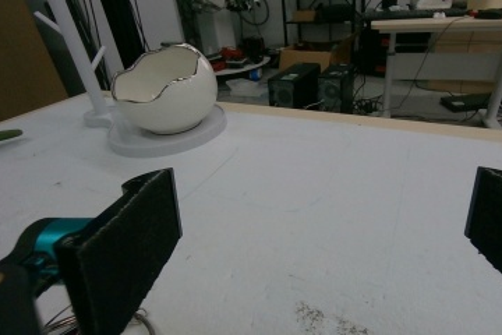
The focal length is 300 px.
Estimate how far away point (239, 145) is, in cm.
39.4
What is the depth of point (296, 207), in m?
0.28
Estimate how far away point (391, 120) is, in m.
0.44
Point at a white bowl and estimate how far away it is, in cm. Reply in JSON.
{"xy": [165, 90], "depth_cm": 35.6}
